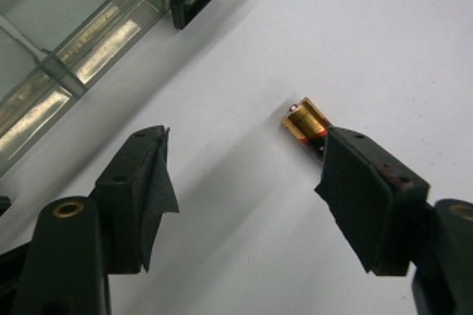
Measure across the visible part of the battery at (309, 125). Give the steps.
Physical size ≈ 1.4 cm
Edge pixels: (297, 138), (322, 113)
Apparent size = √((322 − 297)² + (138 − 113)²) = 35 px
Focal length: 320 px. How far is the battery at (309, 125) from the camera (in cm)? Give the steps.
Distance from the camera = focal length × physical size ÷ apparent size = 320 × 1.4 ÷ 35 = 12.8 cm
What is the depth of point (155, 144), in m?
0.085
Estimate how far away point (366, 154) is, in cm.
7.1
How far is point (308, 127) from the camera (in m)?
0.125
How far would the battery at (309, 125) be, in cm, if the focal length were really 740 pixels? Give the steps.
Distance from the camera = focal length × physical size ÷ apparent size = 740 × 1.4 ÷ 35 = 29.6 cm
